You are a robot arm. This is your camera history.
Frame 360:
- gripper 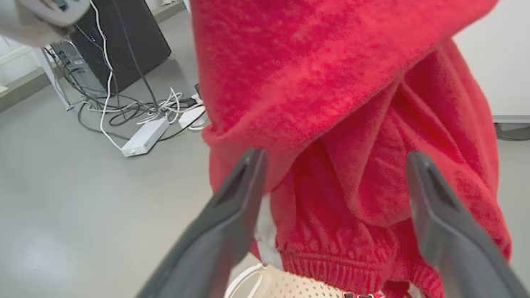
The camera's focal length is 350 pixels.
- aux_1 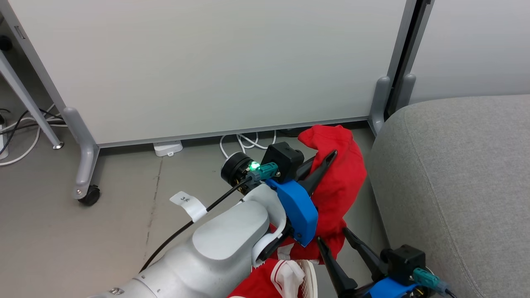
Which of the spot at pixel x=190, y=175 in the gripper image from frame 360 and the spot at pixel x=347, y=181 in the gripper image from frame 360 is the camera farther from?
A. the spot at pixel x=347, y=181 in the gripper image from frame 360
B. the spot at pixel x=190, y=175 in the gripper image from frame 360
B
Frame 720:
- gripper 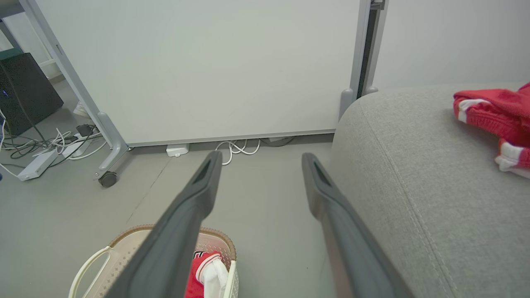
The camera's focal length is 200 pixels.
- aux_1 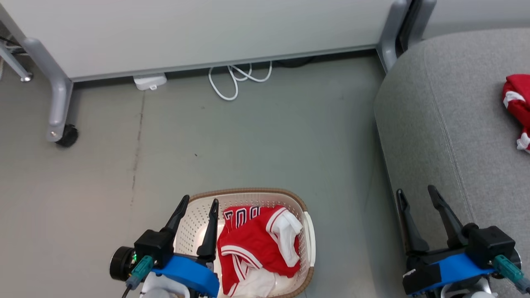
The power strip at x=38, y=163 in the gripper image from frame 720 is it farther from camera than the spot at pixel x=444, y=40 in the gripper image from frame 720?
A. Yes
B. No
A
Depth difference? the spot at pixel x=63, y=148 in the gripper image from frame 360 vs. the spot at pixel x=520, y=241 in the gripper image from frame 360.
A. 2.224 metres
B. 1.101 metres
B
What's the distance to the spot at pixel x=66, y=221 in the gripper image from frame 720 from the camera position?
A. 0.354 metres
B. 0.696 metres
B
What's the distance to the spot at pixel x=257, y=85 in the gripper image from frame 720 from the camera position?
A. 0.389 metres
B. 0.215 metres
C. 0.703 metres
C
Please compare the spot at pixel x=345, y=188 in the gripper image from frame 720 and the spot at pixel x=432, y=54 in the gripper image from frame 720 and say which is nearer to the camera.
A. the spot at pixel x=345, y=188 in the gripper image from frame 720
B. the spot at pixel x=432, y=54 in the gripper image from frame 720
A
